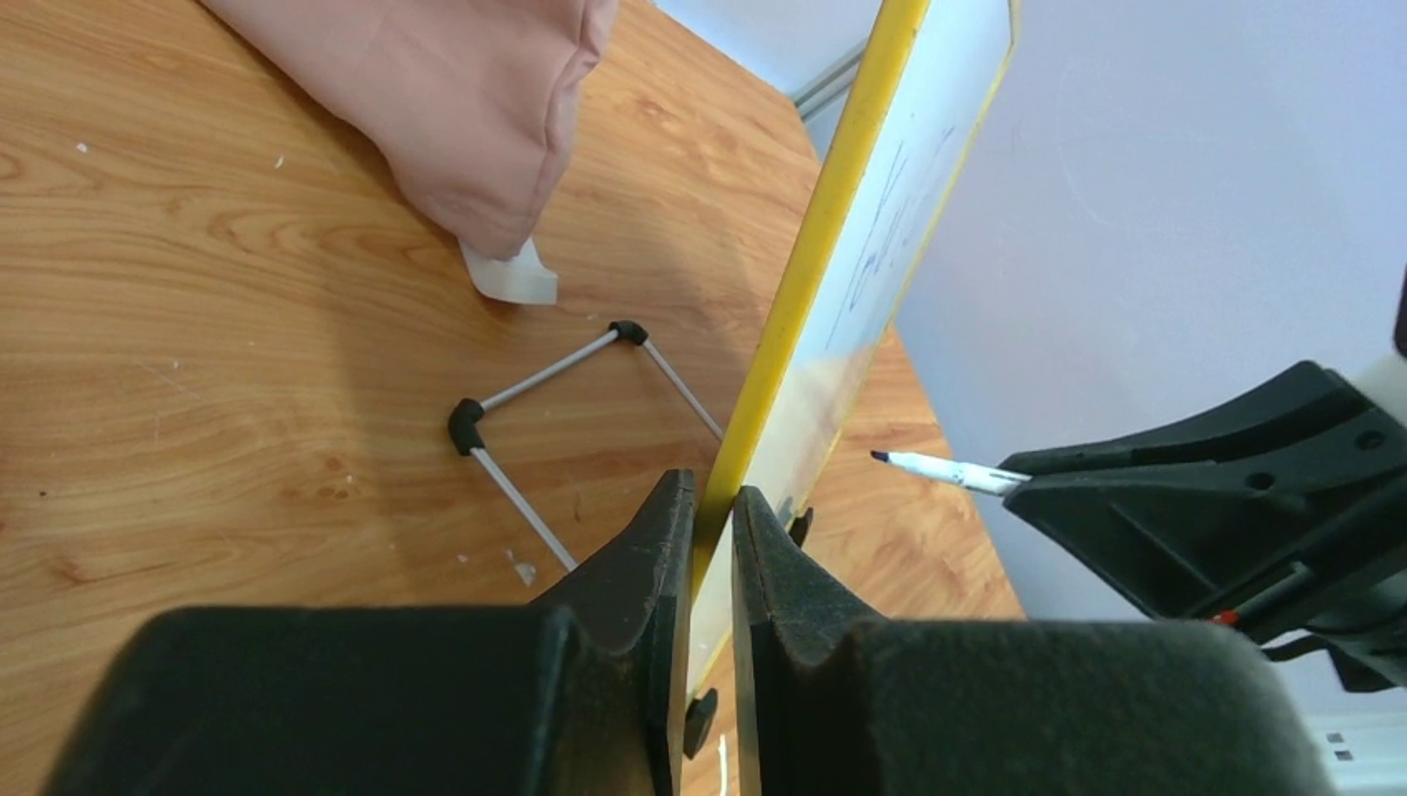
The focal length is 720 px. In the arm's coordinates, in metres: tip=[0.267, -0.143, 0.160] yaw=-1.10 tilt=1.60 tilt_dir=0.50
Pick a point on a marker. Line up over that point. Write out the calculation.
Marker: pixel (984, 480)
Spot straight below the gripper: (712, 494)
Gap right in the image ≈ 0.136 m
Gap up in the image ≈ 0.076 m
Image right, in the arm's axes = (cos(yaw), sin(yaw)) = (cos(-1.10), sin(-1.10)) = (0.454, -0.891)
Image up, in the arm's axes = (-sin(yaw), cos(yaw)) = (0.891, 0.454)
Move = gap right × image right + gap up × image up = 0.136 × (0.454, -0.891) + 0.076 × (0.891, 0.454) = (0.129, -0.087) m
Target = tip + move = (0.267, -0.143) + (0.129, -0.087) = (0.396, -0.230) m
Distance to move = √(0.129² + (-0.087)²) = 0.156 m
Already lined up (within 0.02 m)? 0.156 ≥ 0.02, so no
